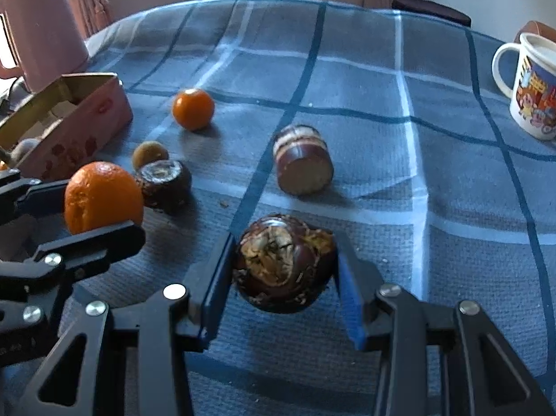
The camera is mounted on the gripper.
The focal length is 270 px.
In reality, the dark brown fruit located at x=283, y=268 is 0.04 metres wide.
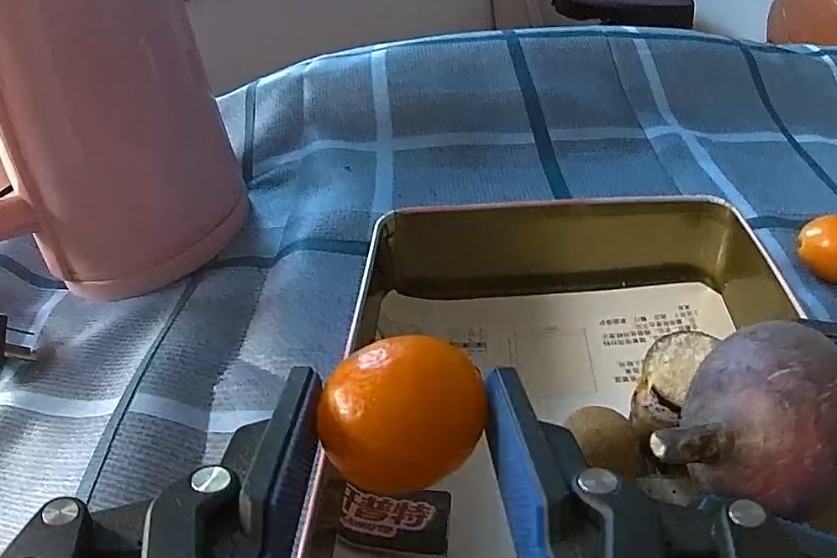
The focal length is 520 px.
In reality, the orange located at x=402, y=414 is 0.04 metres wide.
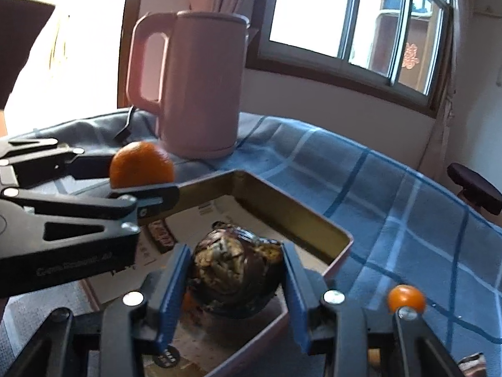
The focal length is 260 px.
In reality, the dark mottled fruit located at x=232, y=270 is 0.04 metres wide.
